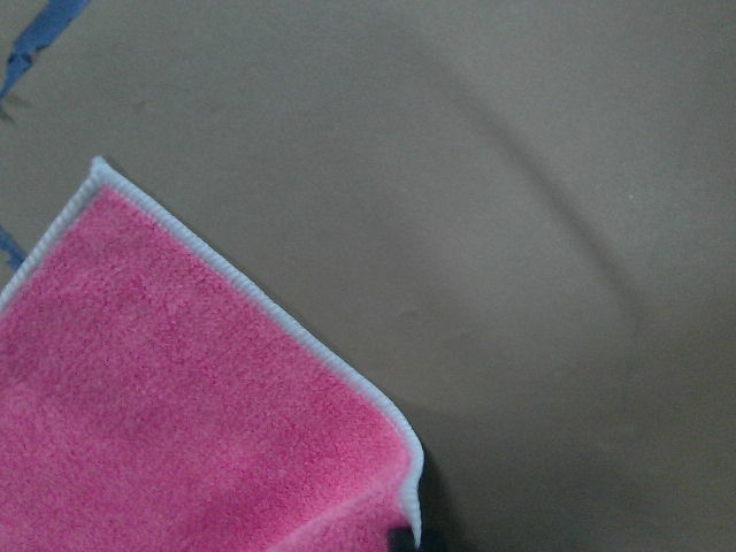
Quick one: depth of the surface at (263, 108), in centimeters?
19.6
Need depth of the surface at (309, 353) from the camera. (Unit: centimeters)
21.0
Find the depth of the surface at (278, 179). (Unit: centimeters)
20.0
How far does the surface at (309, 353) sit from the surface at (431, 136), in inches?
3.7
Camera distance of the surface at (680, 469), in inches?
8.3
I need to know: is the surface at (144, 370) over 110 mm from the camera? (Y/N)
Y.
